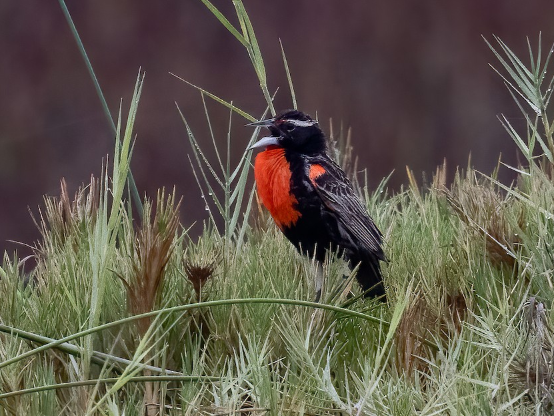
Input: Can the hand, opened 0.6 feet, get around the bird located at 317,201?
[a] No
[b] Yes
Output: b
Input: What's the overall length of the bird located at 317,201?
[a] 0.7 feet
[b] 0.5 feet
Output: a
